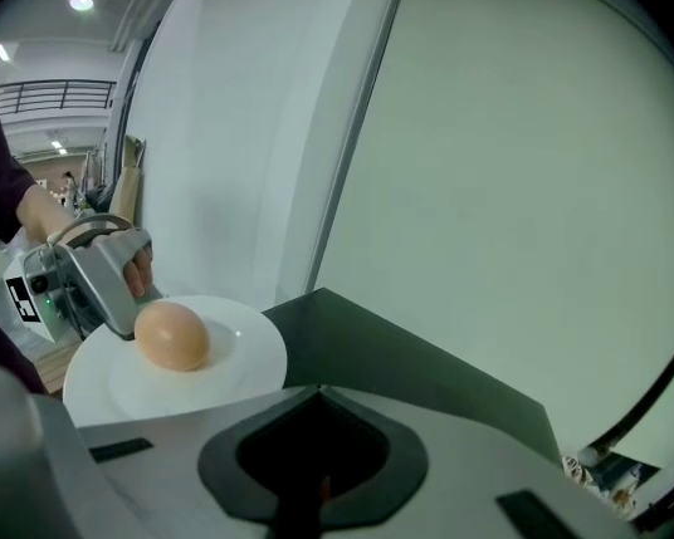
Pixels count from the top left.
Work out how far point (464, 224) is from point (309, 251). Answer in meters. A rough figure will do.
Approx. 0.44 meters.

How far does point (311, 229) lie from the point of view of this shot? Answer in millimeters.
Approx. 534 millimeters.

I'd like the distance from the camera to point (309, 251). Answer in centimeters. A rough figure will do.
Approx. 58 centimeters.

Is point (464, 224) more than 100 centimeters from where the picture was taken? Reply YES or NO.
NO.

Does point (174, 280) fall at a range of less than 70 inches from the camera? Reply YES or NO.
YES.

